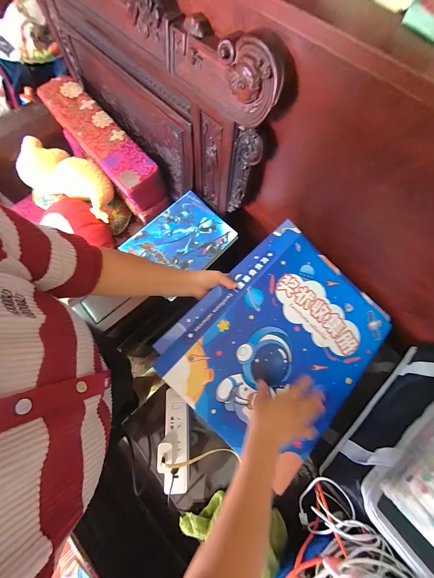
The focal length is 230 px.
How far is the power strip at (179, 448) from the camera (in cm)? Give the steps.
Edge pixels: (171, 388), (171, 495)
True size ≈ 21.9 cm
Size in the image = 495 − 388 = 107 px
Distance = focal length × true size ÷ size in the image = 230 × 21.9 ÷ 107 = 47.1 cm
